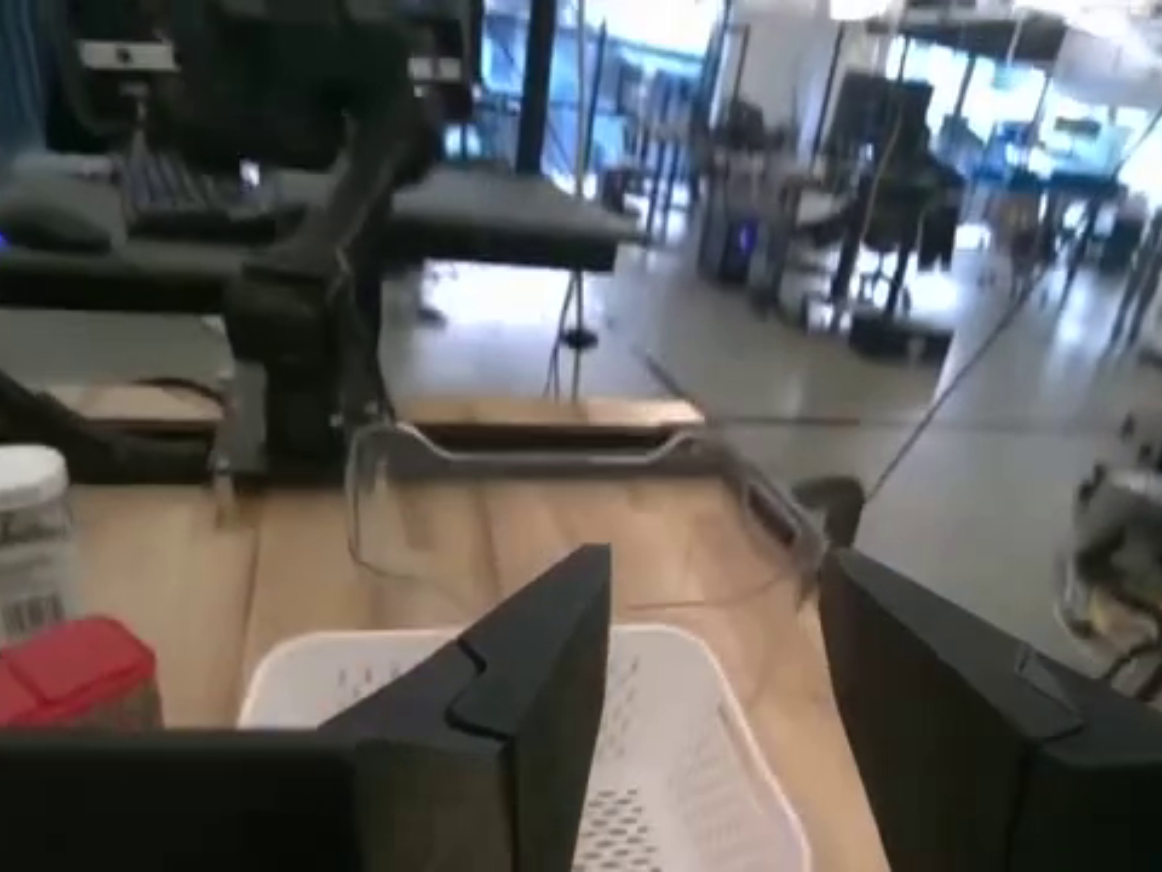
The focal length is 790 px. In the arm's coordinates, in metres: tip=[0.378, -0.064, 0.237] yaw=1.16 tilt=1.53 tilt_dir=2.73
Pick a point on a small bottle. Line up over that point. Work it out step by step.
Small bottle: pixel (1, 483)
Going straight down, the gripper lands: below the picture
Offset right in the picture ≈ -0.294 m
Offset up in the picture ≈ 0.225 m
Picture right, in the arm's axes = (cos(yaw), sin(yaw)) = (cos(1.16), sin(1.16)) = (0.399, 0.917)
Picture up, in the arm's axes = (-sin(yaw), cos(yaw)) = (-0.917, 0.399)
Move = offset right × picture right + offset up × picture up = -0.294 × (0.399, 0.917) + 0.225 × (-0.917, 0.399) = (-0.324, -0.180) m
Target = tip + move = (0.378, -0.064) + (-0.324, -0.180) = (0.054, -0.244) m
Distance to move = √((-0.324)² + (-0.180)²) = 0.371 m
Lined up already (within 0.02 m)? 0.371 ≥ 0.02, so no
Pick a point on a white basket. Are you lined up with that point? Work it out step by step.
White basket: pixel (691, 812)
Going straight down, the gripper lands: below the picture
Offset right in the picture ≈ 0.041 m
Offset up in the picture ≈ 0.171 m
Picture right, in the arm's axes = (cos(yaw), sin(yaw)) = (cos(1.16), sin(1.16)) = (0.399, 0.917)
Picture up, in the arm's axes = (-sin(yaw), cos(yaw)) = (-0.917, 0.399)
Move = offset right × picture right + offset up × picture up = 0.041 × (0.399, 0.917) + 0.171 × (-0.917, 0.399) = (-0.140, 0.106) m
Target = tip + move = (0.378, -0.064) + (-0.140, 0.106) = (0.238, 0.042) m
Distance to move = √((-0.140)² + 0.106²) = 0.176 m
Lined up (within 0.02 m)? 0.176 ≥ 0.02, so no
